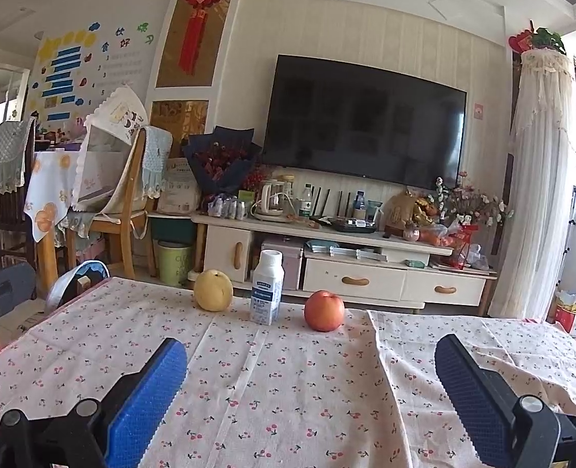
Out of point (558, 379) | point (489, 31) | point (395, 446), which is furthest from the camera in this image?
point (489, 31)

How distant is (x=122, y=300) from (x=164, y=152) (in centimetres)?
129.1

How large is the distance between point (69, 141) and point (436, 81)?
2.250 metres

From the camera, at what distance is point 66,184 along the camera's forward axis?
1.271 m

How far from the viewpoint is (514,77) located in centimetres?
160.8

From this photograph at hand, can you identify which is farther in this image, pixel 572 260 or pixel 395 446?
pixel 572 260

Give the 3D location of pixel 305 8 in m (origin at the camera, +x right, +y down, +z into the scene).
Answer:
(0.083, -1.506, 1.696)

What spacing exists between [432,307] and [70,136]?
7.742 feet

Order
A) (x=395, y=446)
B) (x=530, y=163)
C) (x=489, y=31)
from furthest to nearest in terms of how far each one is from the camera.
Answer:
(x=489, y=31), (x=530, y=163), (x=395, y=446)

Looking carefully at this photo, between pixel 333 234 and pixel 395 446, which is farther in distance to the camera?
pixel 333 234

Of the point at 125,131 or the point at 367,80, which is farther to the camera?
the point at 367,80

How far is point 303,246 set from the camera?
5.575 feet

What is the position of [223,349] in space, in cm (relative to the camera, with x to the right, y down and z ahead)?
(-10.6, 18.4, 47.3)

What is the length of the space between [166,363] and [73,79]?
9.259 feet

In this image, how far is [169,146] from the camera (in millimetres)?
1734

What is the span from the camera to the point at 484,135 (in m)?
1.743

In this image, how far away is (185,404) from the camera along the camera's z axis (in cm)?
33.1

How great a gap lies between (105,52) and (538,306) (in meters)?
3.531

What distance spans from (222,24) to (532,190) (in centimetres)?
220.8

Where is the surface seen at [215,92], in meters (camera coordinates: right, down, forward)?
(-0.471, -0.900, 1.825)

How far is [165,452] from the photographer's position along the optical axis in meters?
0.249

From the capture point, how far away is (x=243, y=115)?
1847 millimetres

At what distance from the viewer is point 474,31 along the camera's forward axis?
1594 millimetres
